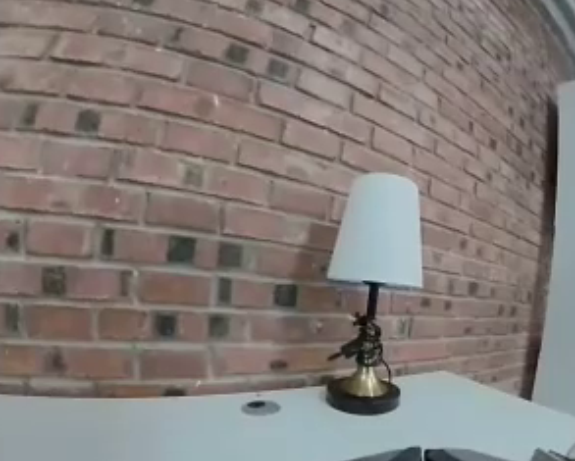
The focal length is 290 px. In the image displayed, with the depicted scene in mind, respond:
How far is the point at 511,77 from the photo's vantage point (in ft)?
2.75

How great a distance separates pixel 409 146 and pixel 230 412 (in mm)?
636

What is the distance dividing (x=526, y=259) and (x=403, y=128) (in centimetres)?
65.9

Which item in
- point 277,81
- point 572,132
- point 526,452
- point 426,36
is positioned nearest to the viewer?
point 526,452

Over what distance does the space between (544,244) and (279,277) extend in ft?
3.37

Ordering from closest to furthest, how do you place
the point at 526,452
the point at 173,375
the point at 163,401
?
the point at 526,452, the point at 163,401, the point at 173,375

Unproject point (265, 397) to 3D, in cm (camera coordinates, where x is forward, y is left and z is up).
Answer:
(45.5, 5.1, -26.4)

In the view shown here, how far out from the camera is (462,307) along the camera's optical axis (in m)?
0.68

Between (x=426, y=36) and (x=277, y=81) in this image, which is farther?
(x=426, y=36)

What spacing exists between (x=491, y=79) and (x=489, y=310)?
758mm

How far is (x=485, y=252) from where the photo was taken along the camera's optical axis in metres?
0.72

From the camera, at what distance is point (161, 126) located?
1.640ft

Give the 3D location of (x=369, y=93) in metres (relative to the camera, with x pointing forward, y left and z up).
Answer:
(0.630, -0.156, 0.302)

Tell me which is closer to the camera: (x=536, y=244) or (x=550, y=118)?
(x=536, y=244)

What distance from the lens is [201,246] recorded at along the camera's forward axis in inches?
19.78

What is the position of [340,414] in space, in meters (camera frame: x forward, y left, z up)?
(0.390, -0.062, -0.273)

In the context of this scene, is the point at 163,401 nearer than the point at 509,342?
Yes

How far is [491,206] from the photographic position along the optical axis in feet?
2.44

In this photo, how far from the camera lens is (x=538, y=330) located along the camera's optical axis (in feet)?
2.67

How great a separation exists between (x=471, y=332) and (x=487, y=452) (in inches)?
20.63

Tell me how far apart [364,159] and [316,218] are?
0.536ft

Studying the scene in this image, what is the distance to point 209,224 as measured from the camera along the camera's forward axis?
50.9cm

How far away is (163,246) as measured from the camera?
1.590ft
